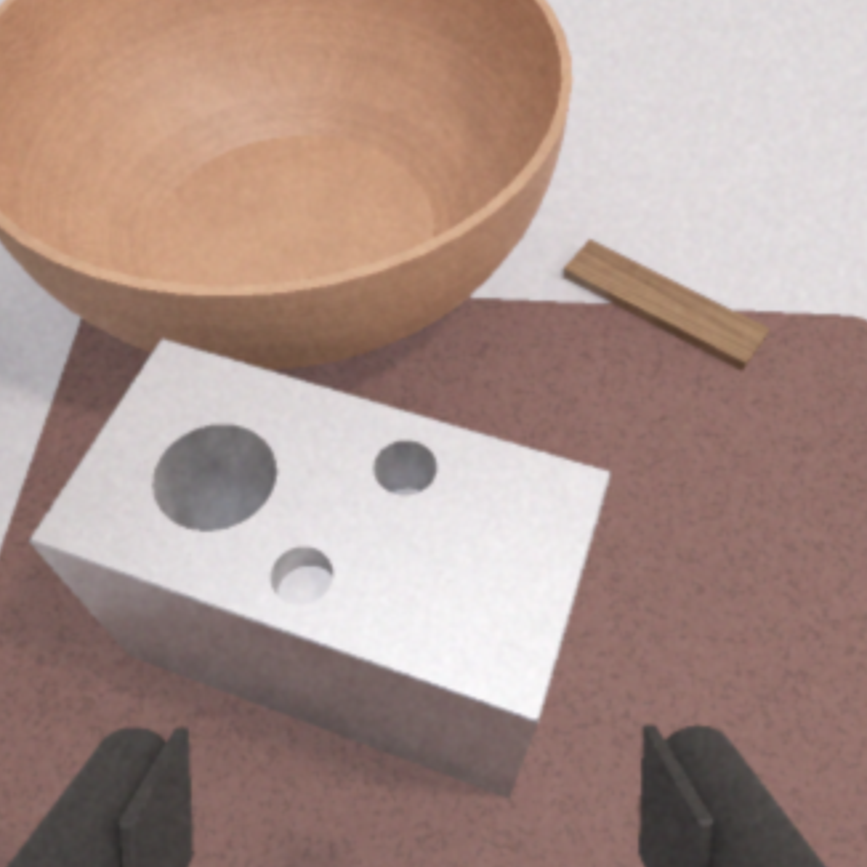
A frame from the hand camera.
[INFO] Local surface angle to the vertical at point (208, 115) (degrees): 52°
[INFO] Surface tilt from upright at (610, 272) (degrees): 89°
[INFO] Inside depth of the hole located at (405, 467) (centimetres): 2.2 centimetres
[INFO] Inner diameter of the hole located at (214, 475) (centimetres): 2.7 centimetres
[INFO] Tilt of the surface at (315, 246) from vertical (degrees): 90°
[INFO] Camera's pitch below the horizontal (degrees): 57°
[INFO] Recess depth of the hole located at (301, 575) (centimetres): 1.0 centimetres
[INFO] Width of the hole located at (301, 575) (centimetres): 1.3 centimetres
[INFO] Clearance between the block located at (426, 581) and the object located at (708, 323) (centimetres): 10.5 centimetres
